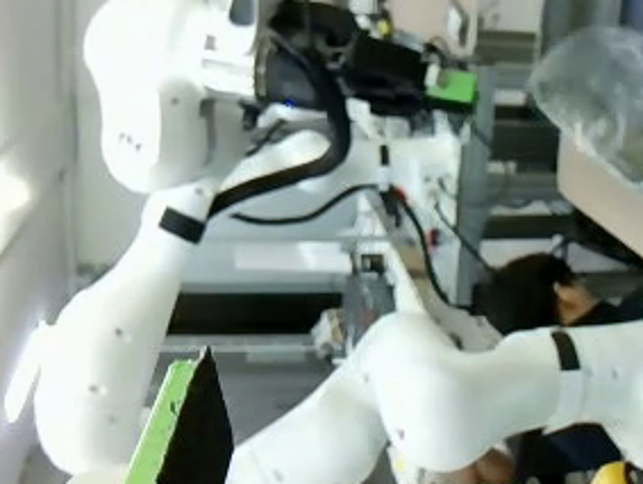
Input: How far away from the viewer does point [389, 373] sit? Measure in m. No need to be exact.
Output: Roughly 0.87 m.
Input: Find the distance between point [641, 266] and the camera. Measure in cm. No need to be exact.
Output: Roughly 220 cm.
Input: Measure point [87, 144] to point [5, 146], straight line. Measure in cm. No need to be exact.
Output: Roughly 134 cm.
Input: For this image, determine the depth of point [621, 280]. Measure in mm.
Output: Roughly 2216 mm.
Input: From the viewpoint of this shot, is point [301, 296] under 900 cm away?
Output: Yes.
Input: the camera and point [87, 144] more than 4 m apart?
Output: Yes.
